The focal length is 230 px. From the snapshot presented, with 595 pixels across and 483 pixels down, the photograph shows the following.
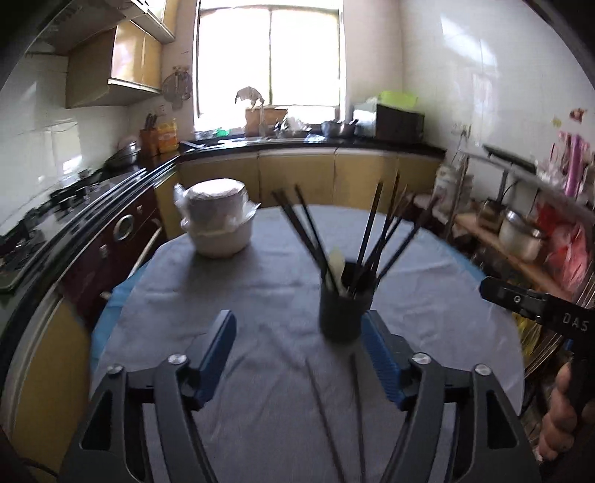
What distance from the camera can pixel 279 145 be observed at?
1.093 meters

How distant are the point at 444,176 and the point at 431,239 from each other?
2.320 ft

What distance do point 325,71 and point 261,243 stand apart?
1.680 m

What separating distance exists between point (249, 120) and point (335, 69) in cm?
84.8

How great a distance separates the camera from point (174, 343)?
0.314 metres

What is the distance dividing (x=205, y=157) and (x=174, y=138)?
59.7cm

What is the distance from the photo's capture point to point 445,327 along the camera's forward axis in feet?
1.093

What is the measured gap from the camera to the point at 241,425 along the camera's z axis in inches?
8.55

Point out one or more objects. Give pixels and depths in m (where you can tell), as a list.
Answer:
- white spoon [336, 265]: 0.300 m
- stove counter [74, 208]
- black utensil cup [344, 314]: 0.293 m
- grey-clothed round table [208, 293]: 0.416 m
- wrapped white pot [217, 223]: 0.454 m

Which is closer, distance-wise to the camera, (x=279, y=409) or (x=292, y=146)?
(x=279, y=409)

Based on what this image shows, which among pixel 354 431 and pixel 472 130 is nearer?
pixel 354 431

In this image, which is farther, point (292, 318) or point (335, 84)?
point (335, 84)

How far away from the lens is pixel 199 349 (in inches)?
3.29

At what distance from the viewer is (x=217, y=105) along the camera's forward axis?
4.523ft

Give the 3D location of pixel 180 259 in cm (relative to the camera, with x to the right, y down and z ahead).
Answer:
(-28.8, 0.9, 51.1)

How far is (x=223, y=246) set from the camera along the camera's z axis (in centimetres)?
48.8

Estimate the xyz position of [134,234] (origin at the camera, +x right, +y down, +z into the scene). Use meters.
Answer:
(-0.486, -0.062, 0.553)

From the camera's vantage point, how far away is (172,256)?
520 millimetres
